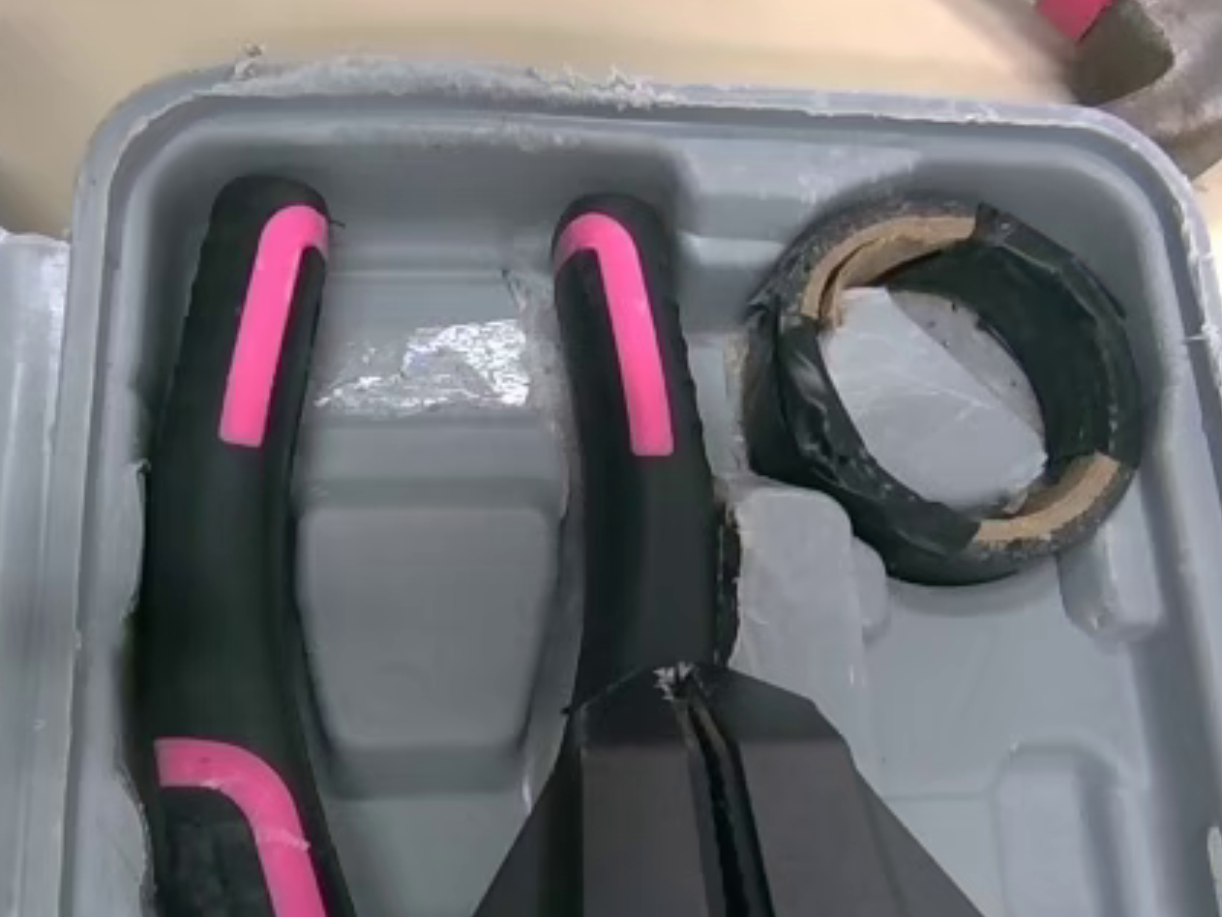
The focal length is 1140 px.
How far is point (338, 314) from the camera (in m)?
0.126
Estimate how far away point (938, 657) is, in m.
0.121
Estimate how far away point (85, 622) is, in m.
0.104
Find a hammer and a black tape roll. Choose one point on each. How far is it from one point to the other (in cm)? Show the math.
Hammer: pixel (1194, 50), depth ~ 14.2 cm
Black tape roll: pixel (1040, 303), depth ~ 13.2 cm
Offset across the image ~ 4.2 cm
Depth offset = 14.2 - 13.2 = 1.0 cm
Straight-line distance = sqrt(offset across the image**2 + depth offset**2) = sqrt(4.2**2 + 1.0**2) = 4.3 cm
